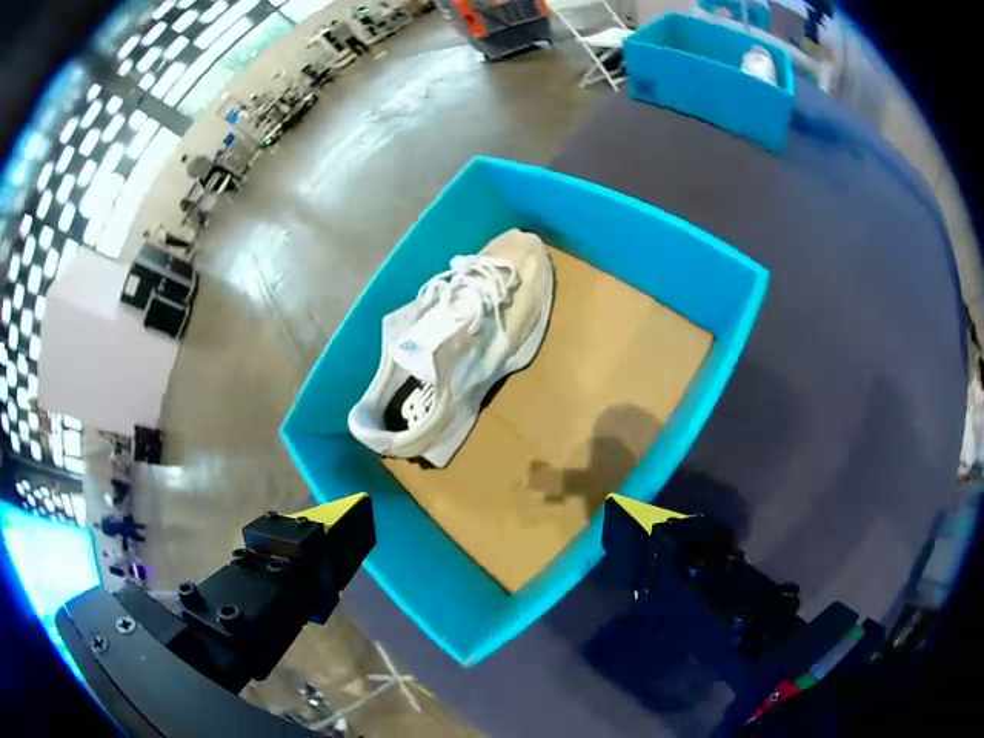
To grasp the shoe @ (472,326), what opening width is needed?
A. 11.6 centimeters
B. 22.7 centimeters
A
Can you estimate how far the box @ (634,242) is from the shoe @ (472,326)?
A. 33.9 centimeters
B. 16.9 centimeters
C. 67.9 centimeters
B
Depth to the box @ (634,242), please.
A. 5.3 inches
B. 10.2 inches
B
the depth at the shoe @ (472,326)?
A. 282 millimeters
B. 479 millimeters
A
